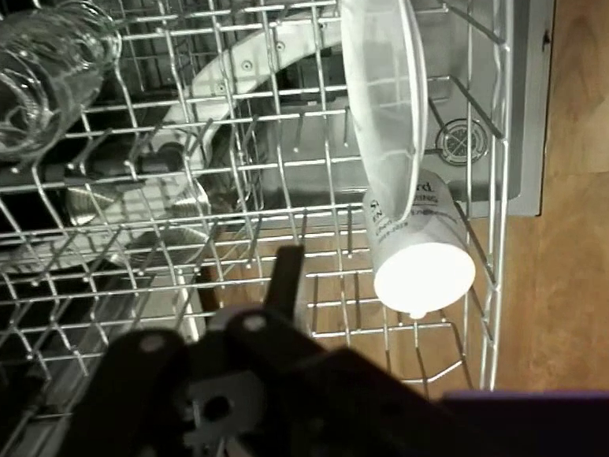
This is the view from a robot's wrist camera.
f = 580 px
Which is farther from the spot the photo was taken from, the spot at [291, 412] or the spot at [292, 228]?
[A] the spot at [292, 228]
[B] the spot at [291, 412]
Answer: A
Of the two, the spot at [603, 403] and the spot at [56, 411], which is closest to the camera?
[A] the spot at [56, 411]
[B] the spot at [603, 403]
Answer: B
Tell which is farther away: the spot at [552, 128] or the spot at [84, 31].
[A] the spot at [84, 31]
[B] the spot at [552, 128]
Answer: B
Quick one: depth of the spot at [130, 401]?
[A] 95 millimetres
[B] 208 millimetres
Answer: A
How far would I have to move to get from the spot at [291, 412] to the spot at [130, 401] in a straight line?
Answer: 26 millimetres
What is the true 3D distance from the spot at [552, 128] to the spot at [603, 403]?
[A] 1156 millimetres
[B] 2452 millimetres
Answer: A
